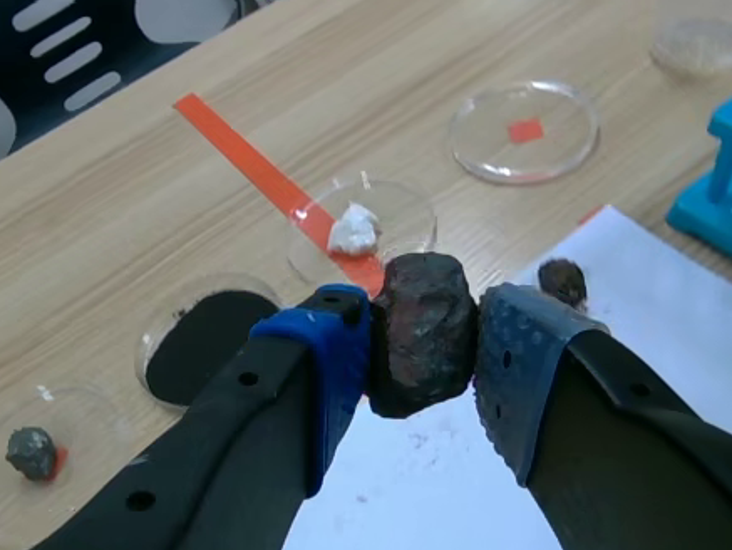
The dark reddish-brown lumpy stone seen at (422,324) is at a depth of 5 in.
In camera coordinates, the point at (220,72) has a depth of 22 in.
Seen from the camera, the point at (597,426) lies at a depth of 4 in.
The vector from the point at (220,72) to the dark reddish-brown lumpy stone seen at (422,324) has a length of 19 in.
